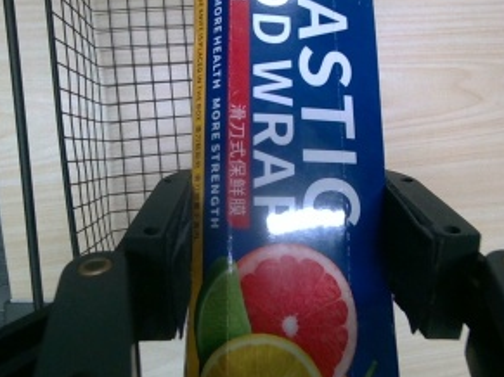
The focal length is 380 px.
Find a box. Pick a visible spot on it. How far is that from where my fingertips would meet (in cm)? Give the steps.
Where the fingertips would meet: pixel (281, 199), depth ≈ 11.4 cm
Box: pixel (291, 300), depth ≈ 7.8 cm
Forward = object depth - fingertip depth = 7.8 - 11.4 = -3.6 cm
Right of the fingertips ≈ -0.1 cm
Down from the fingertips ≈ 1.9 cm
Total distance = √(forward² + right² + down²) = √((-3.6)² + (-0.1)² + 1.9²) = 4.1 cm
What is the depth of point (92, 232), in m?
0.254
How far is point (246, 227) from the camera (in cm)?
8.1
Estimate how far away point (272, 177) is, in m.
0.084
